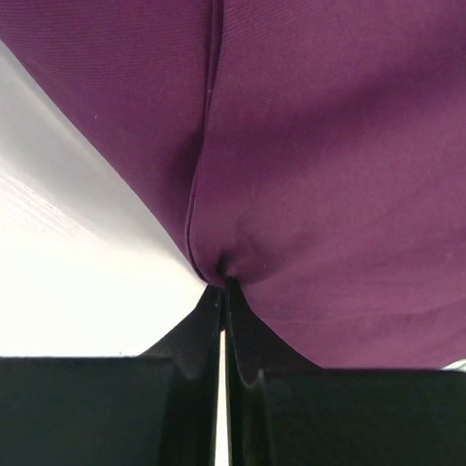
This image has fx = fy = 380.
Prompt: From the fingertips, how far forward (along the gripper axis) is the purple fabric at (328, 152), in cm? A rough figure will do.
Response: 3 cm

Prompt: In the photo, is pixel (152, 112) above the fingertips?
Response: yes

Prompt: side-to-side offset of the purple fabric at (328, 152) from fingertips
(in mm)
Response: right 37 mm

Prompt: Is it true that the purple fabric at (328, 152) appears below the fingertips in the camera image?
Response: no

